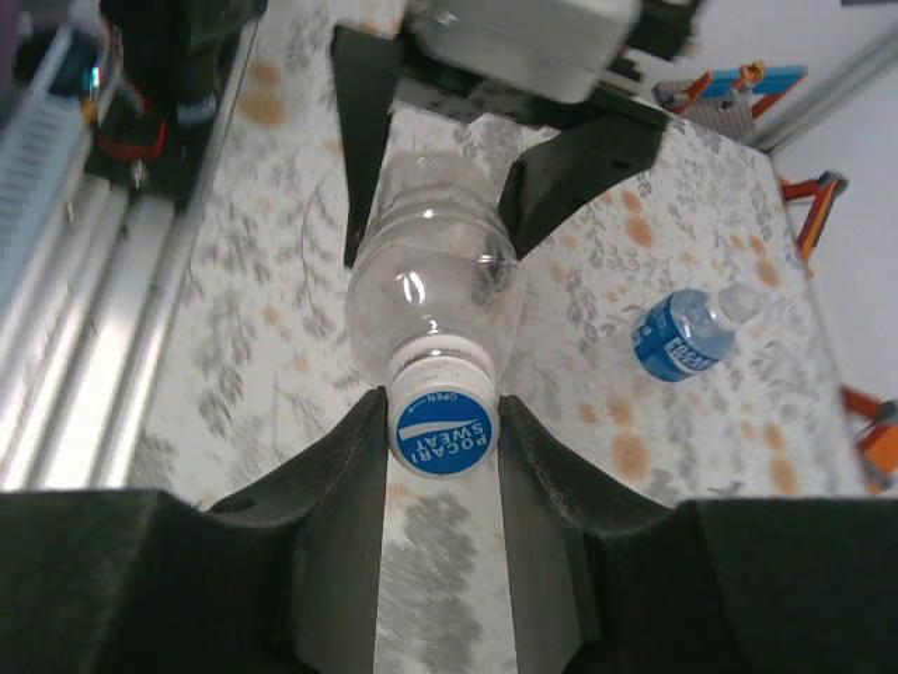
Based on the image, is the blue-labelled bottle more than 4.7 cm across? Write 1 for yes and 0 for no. 1
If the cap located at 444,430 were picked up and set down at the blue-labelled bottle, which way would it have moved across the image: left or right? right
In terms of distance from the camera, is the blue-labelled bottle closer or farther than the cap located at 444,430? farther
